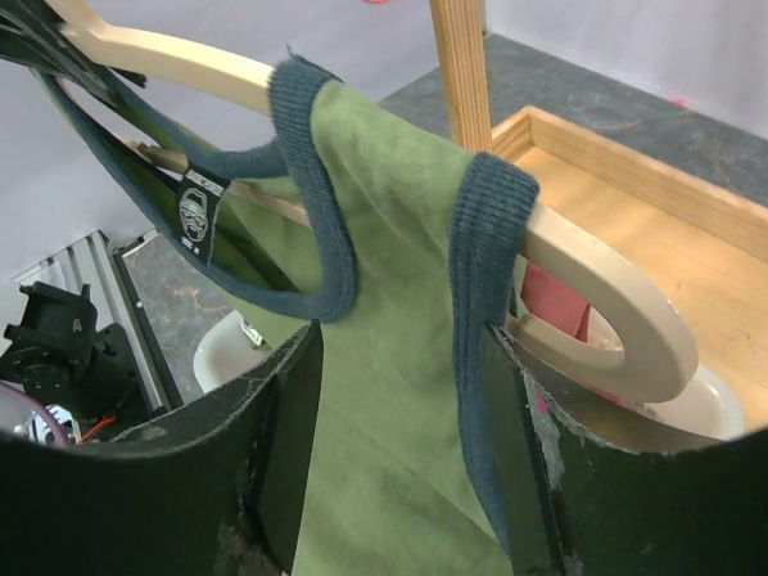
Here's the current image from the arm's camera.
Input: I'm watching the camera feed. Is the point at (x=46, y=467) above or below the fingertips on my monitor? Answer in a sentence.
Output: In the camera image, the point at (x=46, y=467) is below the fingertips.
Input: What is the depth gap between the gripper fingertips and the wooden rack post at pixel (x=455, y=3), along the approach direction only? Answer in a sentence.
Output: Along the gripper's pointing direction, the wooden rack post at pixel (x=455, y=3) lies ahead of the fingertips by 15 inches.
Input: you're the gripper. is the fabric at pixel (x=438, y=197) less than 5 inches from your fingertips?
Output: yes
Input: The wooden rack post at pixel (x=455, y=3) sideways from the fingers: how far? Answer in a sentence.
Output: To be in line with the wooden rack post at pixel (x=455, y=3), the fingertips should slide 2 inches to the right.
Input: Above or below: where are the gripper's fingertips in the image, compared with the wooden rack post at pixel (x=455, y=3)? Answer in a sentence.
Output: In the image, the gripper's fingertips are below the wooden rack post at pixel (x=455, y=3).
